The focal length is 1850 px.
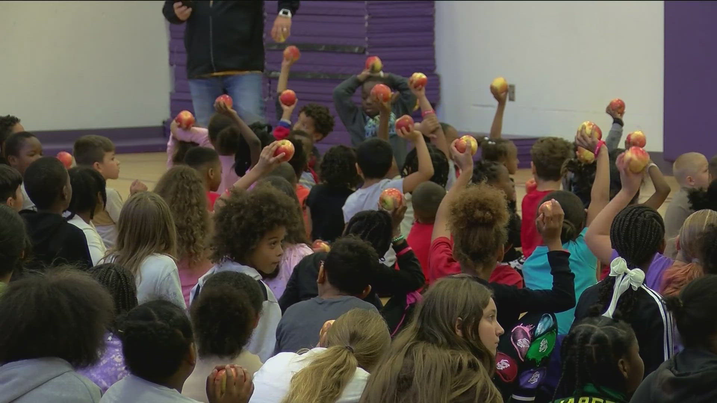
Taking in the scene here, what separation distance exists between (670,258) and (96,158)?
5.02 metres

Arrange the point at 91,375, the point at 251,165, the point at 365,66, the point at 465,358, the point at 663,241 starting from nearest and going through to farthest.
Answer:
1. the point at 465,358
2. the point at 91,375
3. the point at 663,241
4. the point at 251,165
5. the point at 365,66

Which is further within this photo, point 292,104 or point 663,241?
point 292,104

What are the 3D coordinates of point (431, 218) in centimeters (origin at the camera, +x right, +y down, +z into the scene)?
(39, 9, 973)

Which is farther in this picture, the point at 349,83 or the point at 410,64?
the point at 410,64

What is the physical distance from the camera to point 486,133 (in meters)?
24.0

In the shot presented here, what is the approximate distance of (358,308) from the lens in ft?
18.2

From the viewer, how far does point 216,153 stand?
10781 millimetres

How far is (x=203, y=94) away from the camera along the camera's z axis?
48.1 ft

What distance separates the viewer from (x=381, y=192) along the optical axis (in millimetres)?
10289

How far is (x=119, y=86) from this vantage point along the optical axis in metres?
27.3

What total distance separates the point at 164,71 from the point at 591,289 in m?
22.3

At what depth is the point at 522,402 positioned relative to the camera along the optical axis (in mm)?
6437

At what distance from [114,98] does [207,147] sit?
15616mm

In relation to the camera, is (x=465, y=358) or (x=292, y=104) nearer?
(x=465, y=358)

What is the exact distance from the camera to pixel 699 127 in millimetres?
18719

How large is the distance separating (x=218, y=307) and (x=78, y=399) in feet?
2.82

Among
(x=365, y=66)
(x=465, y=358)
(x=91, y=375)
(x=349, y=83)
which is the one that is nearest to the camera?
(x=465, y=358)

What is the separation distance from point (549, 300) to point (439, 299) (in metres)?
1.62

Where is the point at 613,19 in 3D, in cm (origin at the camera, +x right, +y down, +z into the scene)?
(286, -204, 2078)

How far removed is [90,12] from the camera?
26484 mm

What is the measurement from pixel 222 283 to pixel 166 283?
132 centimetres

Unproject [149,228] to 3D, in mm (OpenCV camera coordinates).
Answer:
(-808, 106, 7176)
